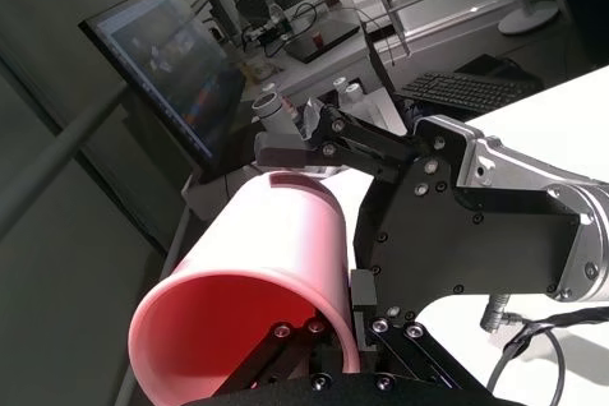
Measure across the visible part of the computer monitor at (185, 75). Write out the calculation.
Actual span: about 35.9 cm
Endpoints: (123, 3), (229, 126)
Apparent span = sqrt((229 - 123)^2 + (126 - 3)^2) = 162 px
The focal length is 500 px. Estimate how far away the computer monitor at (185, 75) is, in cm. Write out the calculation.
Distance = focal length * actual span / apparent span = 500 * 35.9 / 162 = 110.8 cm
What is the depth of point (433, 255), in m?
0.207
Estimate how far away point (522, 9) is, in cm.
280.6
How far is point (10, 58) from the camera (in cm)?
124.0
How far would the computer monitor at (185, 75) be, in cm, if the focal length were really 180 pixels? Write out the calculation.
Distance = focal length * actual span / apparent span = 180 * 35.9 / 162 = 39.9 cm
